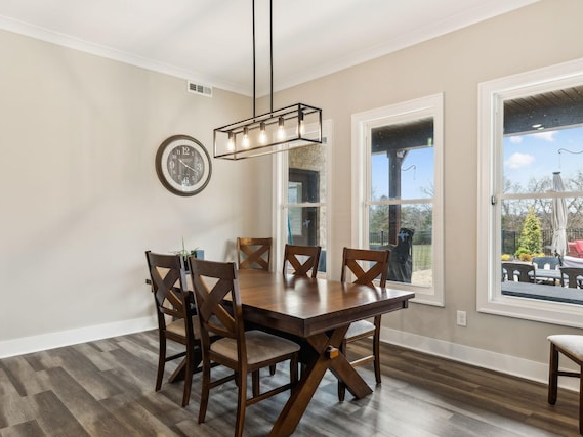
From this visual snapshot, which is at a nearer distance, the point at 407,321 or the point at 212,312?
the point at 212,312

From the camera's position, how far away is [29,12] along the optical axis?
3.47 meters

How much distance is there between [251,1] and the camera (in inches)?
128

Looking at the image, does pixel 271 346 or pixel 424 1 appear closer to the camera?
pixel 271 346

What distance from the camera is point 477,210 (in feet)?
11.0

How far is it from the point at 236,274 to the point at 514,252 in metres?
2.38

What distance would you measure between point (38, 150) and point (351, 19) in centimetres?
310

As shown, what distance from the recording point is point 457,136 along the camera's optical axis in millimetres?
3494

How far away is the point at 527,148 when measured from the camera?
319cm

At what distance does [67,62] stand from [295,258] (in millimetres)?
2924

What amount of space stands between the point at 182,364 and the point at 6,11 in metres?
3.30

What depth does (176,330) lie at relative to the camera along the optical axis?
279 centimetres

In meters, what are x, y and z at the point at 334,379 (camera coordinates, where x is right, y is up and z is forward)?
(0.33, -1.21, 3.04)

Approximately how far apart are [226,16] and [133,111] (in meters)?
1.59

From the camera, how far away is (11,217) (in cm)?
365

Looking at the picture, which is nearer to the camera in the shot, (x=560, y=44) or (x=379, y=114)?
(x=560, y=44)

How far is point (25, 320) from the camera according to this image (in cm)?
371

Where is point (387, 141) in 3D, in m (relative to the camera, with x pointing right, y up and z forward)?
(0.98, 0.78, 4.10)

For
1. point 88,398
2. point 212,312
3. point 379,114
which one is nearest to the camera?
point 212,312

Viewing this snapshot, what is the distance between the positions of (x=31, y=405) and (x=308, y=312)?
6.59 feet

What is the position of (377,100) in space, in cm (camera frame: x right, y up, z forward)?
(87, 120, 409)

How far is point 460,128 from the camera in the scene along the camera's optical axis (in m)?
3.47

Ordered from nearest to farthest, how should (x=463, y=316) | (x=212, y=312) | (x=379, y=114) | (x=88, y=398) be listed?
(x=212, y=312)
(x=88, y=398)
(x=463, y=316)
(x=379, y=114)
